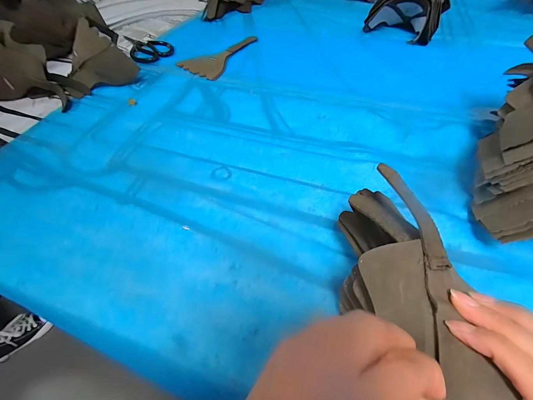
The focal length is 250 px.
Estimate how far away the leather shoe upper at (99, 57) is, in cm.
49.8
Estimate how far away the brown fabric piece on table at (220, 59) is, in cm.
59.7
